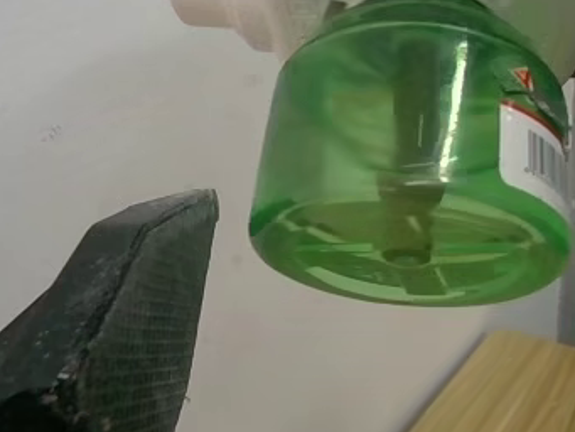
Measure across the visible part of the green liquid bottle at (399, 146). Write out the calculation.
Physical size: about 3.9 cm
Edges: (263, 146), (562, 146)
Size in the image = 562 - 263 = 299 px
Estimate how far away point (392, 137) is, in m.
0.080
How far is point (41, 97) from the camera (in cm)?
20.3
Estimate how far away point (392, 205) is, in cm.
7.9
